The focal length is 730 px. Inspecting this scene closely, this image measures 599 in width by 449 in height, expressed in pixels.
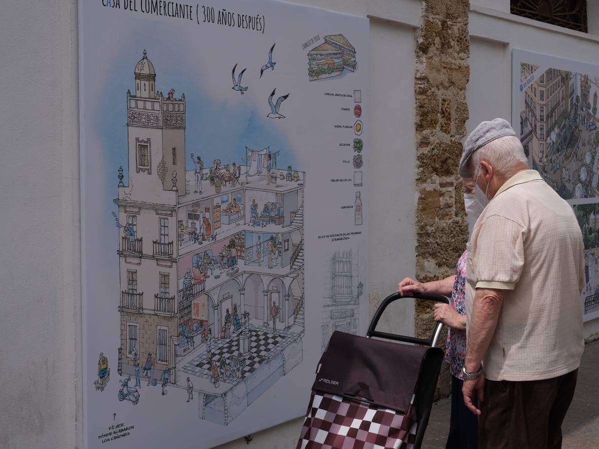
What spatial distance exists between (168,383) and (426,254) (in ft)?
8.25

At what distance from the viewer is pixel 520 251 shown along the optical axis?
8.93ft

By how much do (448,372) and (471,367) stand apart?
122 inches

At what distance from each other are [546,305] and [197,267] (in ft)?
6.21

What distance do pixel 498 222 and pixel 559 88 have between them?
4945 millimetres

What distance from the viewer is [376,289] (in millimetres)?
5261

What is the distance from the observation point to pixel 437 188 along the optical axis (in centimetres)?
571

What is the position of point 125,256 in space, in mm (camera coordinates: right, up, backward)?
(-860, -159, -3625)

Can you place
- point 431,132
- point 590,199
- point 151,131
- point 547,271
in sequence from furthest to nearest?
point 590,199
point 431,132
point 151,131
point 547,271

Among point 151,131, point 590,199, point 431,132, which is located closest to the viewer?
point 151,131

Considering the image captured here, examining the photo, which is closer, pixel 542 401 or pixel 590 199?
pixel 542 401

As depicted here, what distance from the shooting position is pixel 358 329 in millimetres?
5040

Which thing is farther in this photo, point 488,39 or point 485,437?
point 488,39

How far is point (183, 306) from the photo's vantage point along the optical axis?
3.89 meters

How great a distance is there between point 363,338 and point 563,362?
82 centimetres

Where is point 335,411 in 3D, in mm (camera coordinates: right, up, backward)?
(150, -787, -3071)

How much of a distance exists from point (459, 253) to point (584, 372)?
185 centimetres

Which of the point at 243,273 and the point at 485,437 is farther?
the point at 243,273

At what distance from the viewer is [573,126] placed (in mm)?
7417

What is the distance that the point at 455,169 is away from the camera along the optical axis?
585cm

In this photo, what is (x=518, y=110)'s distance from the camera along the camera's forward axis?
21.6 ft

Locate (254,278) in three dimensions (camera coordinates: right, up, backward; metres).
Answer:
(-0.26, -0.31, -4.29)

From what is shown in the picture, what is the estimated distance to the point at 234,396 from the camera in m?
4.18
